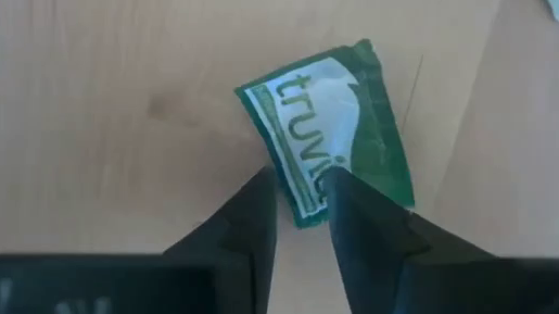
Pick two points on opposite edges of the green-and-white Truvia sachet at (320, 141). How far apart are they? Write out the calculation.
Actual size ≈ 3.6 cm
Opposite edges: (272, 155), (394, 121)
Size in pixels = sqrt((394 - 272)^2 + (155 - 121)^2) = 127 px
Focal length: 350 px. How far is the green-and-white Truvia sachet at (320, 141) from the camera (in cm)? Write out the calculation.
Depth = focal length * actual size / size in pixels = 350 * 3.6 / 127 = 9.9 cm
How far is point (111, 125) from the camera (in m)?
0.10
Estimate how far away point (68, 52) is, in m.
0.10
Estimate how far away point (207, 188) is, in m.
0.10
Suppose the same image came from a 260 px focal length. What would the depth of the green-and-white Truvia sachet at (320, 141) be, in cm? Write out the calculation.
Depth = focal length * actual size / size in pixels = 260 * 3.6 / 127 = 7.4 cm
